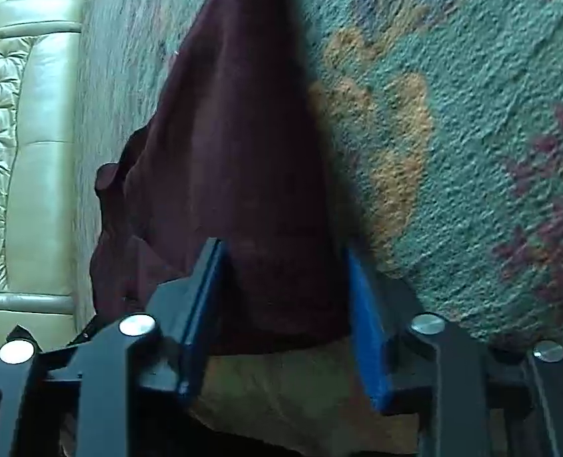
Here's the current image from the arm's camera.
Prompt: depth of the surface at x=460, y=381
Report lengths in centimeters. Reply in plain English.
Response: Close to 6.8 cm.

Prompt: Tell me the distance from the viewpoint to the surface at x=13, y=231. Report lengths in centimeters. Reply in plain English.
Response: Roughly 133.2 cm.

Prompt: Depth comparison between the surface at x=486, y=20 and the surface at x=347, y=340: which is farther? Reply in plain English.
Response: That's the surface at x=347, y=340.

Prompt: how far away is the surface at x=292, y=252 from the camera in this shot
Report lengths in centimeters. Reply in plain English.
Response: Around 12.6 cm.

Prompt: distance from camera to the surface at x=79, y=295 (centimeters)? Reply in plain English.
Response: It's roughly 124.6 cm from the lens.

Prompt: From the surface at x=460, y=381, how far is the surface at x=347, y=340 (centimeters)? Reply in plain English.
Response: About 7.2 cm.

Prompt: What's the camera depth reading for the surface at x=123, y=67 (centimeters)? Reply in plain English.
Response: About 53.6 cm from the camera.

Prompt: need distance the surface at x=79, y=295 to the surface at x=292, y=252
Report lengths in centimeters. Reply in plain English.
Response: About 132.5 cm apart.

